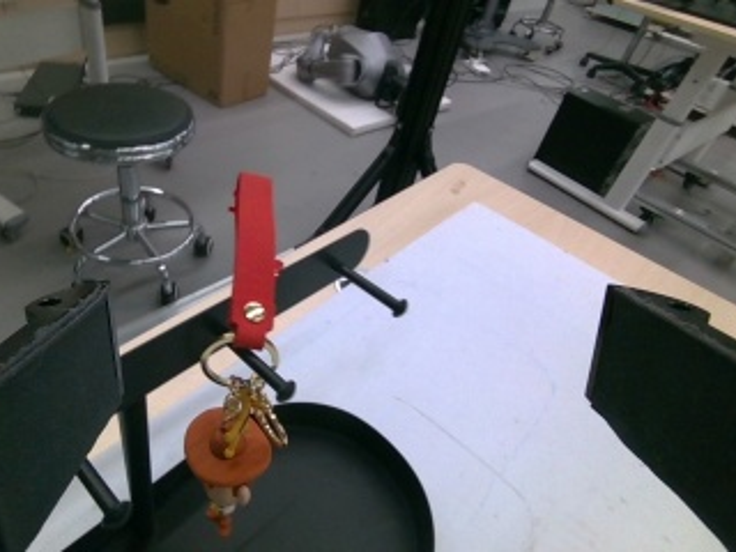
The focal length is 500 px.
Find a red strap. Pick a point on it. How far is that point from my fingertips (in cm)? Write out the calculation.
Where the fingertips would meet: at (346, 309), depth ≈ 11.4 cm
Red strap: at (258, 265), depth ≈ 19.5 cm
Ahead = object depth − fingertip depth = 19.5 − 11.4 = 8.1 cm
Right of the fingertips ≈ -2.7 cm
Down from the fingertips ≈ -1.2 cm
Straight-line distance = √(ahead² + right² + down²) = √(8.1² + (-2.7)² + (-1.2)²) = 8.6 cm
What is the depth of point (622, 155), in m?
1.844
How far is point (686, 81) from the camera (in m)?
1.608
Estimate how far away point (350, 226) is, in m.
0.595
